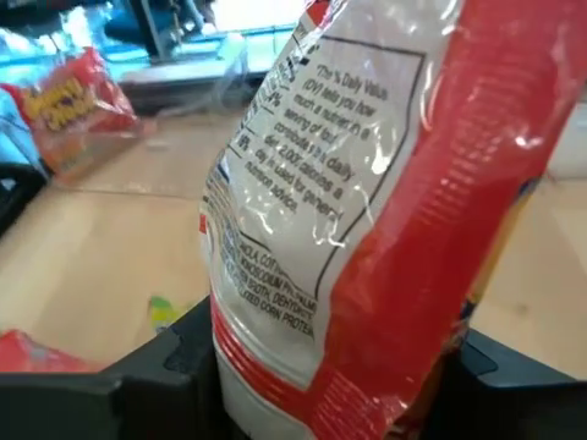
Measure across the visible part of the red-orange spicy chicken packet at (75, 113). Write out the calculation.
Physical size ≈ 10.9 cm
Edges: (51, 71), (102, 159)
Size in the image = √((102 - 51)² + (159 - 71)²) = 102 px
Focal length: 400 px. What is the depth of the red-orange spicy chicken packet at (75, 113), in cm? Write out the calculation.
Depth = focal length × physical size / size in the image = 400 × 10.9 / 102 = 42.7 cm
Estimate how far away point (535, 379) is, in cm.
5.5
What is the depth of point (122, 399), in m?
0.04
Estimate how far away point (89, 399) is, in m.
0.04
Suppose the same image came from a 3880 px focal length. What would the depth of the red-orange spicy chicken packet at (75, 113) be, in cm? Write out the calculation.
Depth = focal length × physical size / size in the image = 3880 × 10.9 / 102 = 414.6 cm
